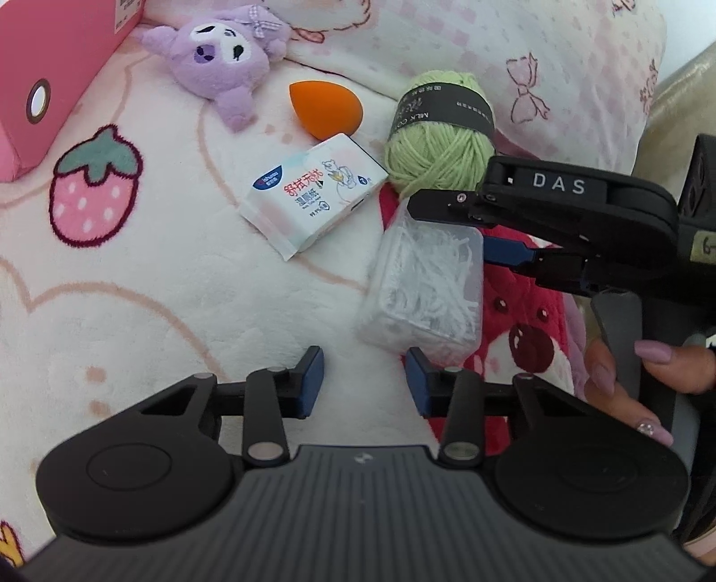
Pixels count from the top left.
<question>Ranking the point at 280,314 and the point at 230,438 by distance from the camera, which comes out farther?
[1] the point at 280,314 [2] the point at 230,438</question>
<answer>1</answer>
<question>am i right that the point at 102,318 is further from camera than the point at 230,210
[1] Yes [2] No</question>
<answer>2</answer>
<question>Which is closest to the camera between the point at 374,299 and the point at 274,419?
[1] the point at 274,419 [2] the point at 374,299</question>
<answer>1</answer>
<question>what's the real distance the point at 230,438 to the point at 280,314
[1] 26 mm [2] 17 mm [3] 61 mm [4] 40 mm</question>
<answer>3</answer>
